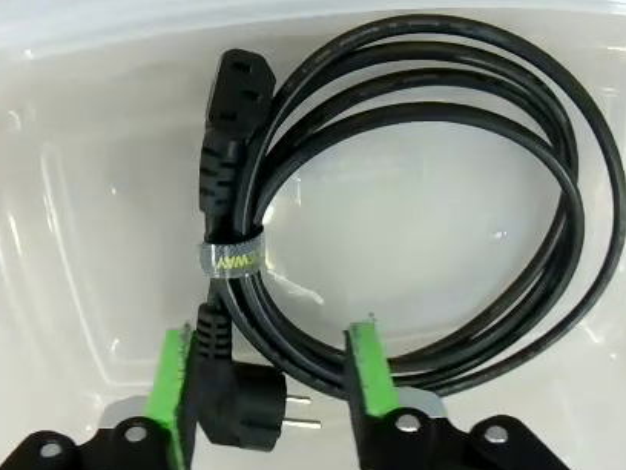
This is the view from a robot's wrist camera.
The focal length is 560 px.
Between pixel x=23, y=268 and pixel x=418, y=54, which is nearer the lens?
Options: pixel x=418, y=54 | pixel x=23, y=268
pixel x=418, y=54
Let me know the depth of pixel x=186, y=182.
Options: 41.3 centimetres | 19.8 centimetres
19.8 centimetres
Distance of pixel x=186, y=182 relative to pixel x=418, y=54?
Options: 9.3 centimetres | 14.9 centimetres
9.3 centimetres
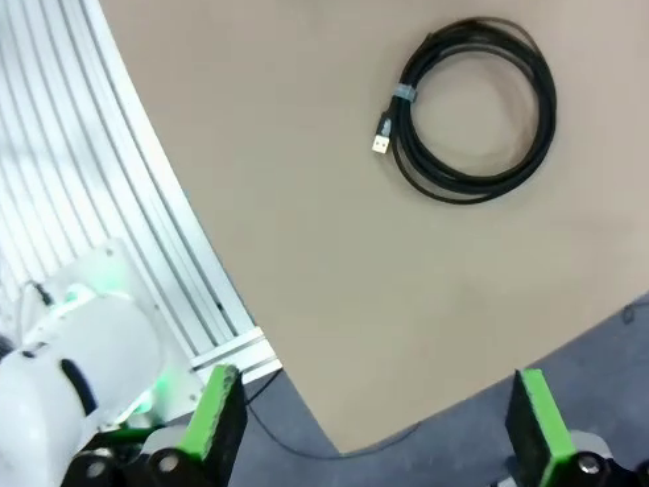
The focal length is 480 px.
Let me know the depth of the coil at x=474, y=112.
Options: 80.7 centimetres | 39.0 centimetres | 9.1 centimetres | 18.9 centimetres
39.0 centimetres
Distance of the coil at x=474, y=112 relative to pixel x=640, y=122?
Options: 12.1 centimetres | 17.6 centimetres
17.6 centimetres
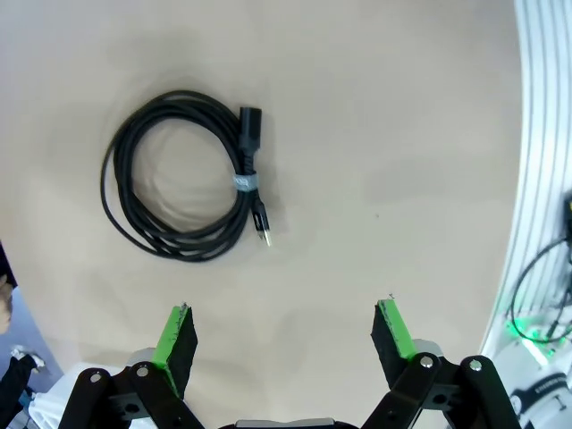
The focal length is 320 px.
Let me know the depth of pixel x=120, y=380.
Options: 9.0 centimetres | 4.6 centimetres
9.0 centimetres
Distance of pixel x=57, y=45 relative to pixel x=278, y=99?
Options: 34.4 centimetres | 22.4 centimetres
22.4 centimetres
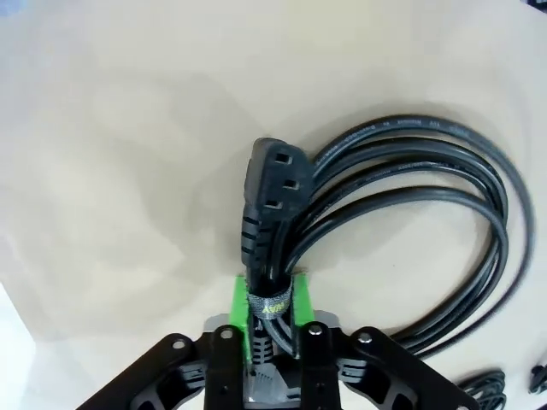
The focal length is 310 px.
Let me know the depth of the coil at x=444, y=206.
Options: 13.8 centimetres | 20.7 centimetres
13.8 centimetres
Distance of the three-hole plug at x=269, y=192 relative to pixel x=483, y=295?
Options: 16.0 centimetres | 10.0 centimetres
16.0 centimetres
